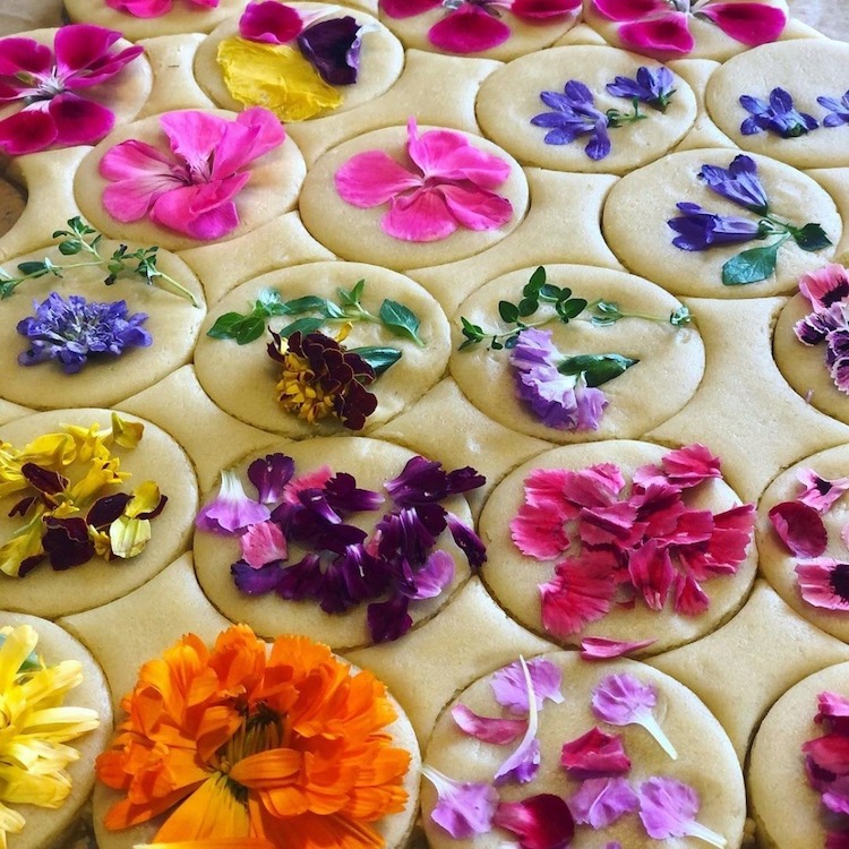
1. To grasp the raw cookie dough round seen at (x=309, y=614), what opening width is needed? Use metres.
Roughly 0.059 m
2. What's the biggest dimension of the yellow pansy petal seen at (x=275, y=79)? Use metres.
Roughly 0.037 m
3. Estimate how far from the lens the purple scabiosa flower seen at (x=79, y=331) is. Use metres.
Roughly 0.381 m
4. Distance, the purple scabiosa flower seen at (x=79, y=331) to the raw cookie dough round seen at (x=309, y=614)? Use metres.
Roughly 0.098 m
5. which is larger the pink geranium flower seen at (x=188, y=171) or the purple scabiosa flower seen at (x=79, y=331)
The pink geranium flower
